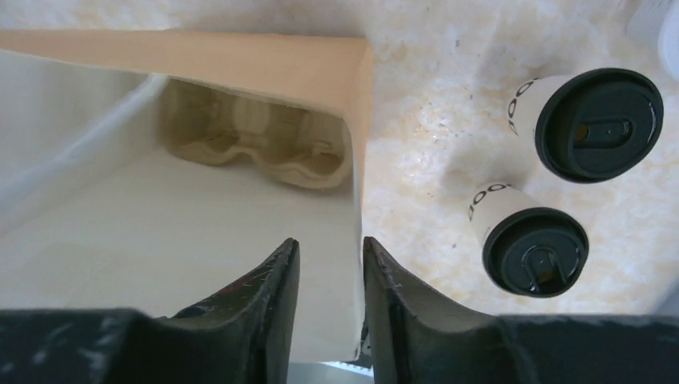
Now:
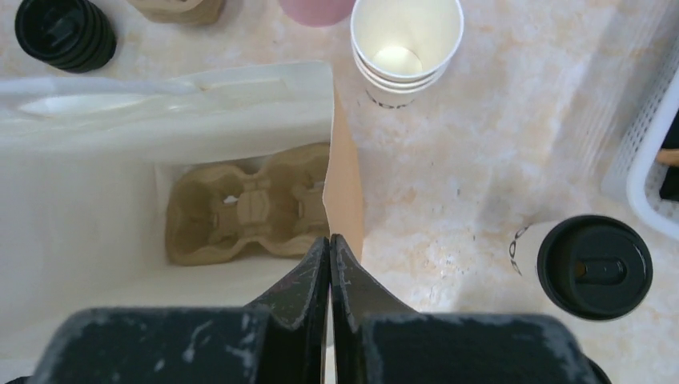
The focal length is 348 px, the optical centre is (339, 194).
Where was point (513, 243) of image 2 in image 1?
[514, 101]
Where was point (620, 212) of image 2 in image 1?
[642, 59]
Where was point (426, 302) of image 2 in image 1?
[417, 167]
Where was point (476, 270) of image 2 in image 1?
[471, 132]
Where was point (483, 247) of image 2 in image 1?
[480, 107]
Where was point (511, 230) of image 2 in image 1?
[513, 85]
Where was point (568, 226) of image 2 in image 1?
[579, 84]
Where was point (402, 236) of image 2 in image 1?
[392, 100]
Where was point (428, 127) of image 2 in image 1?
out of view
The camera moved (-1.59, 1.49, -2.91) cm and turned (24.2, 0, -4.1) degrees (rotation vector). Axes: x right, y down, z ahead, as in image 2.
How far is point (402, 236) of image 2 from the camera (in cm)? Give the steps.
In image 1: (392, 100)
Lens distortion: small
Corrected for the turn = (392, 100) rotated by (-24.2, 0, 4.1) degrees = (392, 253)
Parallax in y = 253 - 236 = 17 px
Pixels from centre = 253 - 194 = 59 px
Depth = (focal length · move down - pixels from centre · move ahead) / parallax = (348 · 1.49 - 59 · (-2.91)) / 17 = (518.52 - (-171.69)) / 17 = 690.21 / 17 = 40.6 cm
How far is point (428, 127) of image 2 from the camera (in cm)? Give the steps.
In image 1: out of view, so can't triangulate
Depth ≈ 40.9 cm
